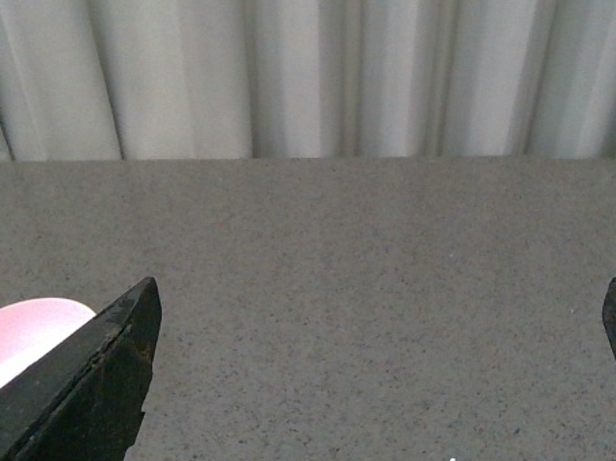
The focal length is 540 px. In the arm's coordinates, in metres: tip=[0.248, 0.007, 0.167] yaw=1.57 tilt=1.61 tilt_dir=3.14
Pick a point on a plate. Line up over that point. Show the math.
Plate: pixel (14, 336)
Spot straight below the gripper: below the image
Offset right in the image: about -0.260 m
Offset up in the image: about 0.236 m
Image right, in the arm's axes = (cos(yaw), sin(yaw)) = (cos(1.57), sin(1.57)) = (0.001, 1.000)
Image up, in the arm's axes = (-sin(yaw), cos(yaw)) = (-1.000, 0.001)
Move = offset right * image right + offset up * image up = -0.260 * (0.001, 1.000) + 0.236 * (-1.000, 0.001) = (-0.236, -0.260) m
Target = tip + move = (0.248, 0.007) + (-0.236, -0.260) = (0.012, -0.253) m
Distance to move = sqrt((-0.236)^2 + (-0.260)^2) = 0.351 m
Lined up already (within 0.02 m)? 0.351 >= 0.02, so no
